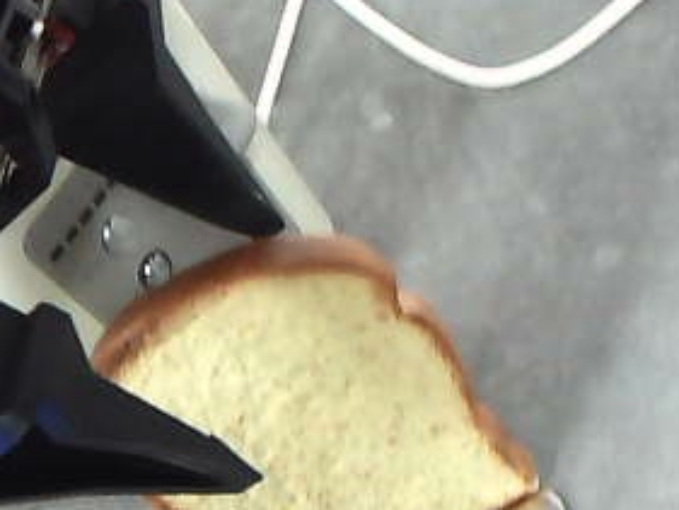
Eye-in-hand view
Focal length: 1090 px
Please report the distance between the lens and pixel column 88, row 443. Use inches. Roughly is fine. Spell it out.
Ten inches.

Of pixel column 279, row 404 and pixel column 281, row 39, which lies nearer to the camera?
Pixel column 279, row 404.

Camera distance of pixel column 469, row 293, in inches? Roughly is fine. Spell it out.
Eighteen inches.

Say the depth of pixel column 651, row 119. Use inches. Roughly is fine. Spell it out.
Eighteen inches.

